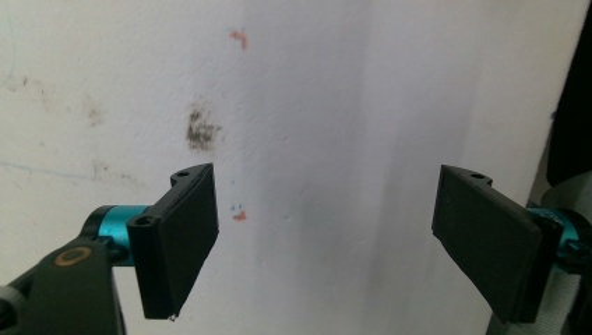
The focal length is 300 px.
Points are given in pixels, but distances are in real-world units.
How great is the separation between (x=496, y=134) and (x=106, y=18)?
21.9cm

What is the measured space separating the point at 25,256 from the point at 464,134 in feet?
1.07

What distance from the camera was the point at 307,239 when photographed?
0.18 meters

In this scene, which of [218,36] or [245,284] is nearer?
[218,36]

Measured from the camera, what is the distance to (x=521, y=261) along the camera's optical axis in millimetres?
66

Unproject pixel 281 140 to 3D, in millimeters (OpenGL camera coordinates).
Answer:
(-7, 15, -167)

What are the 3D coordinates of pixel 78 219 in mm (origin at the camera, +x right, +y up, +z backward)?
(-158, -39, -219)

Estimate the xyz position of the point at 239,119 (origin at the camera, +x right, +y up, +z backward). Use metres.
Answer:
(-0.031, 0.027, -0.171)

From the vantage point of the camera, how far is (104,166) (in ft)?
0.66

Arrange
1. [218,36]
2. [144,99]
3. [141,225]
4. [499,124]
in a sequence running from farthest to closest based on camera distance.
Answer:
[144,99] → [218,36] → [499,124] → [141,225]

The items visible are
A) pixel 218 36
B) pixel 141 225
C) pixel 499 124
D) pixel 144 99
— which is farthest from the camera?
pixel 144 99

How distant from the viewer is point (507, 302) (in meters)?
0.07

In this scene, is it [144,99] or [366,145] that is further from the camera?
[144,99]

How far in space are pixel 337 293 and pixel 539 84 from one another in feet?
0.49

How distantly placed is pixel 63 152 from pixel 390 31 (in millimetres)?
221

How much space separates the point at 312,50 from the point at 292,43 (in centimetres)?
1.1

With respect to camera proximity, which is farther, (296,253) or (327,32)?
(296,253)

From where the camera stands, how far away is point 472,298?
163mm

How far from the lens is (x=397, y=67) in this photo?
143 mm

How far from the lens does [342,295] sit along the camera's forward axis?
0.18m

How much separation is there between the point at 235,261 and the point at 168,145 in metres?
0.09

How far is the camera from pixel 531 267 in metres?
0.07

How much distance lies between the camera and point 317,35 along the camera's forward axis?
149mm
